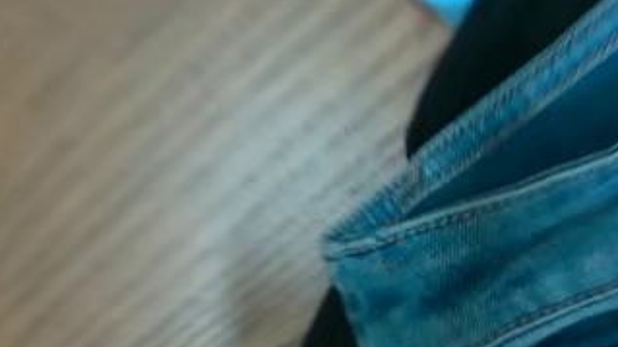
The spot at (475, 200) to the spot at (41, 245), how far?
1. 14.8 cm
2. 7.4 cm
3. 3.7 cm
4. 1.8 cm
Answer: 1. 14.8 cm
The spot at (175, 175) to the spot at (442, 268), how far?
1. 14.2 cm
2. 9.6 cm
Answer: 2. 9.6 cm
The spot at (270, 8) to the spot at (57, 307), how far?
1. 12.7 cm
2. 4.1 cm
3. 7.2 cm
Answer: 1. 12.7 cm
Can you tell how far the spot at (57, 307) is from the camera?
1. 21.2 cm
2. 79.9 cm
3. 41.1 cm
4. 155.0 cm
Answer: 1. 21.2 cm
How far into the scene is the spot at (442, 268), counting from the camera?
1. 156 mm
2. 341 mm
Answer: 1. 156 mm
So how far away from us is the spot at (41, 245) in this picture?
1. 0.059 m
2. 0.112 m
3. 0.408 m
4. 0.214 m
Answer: 4. 0.214 m
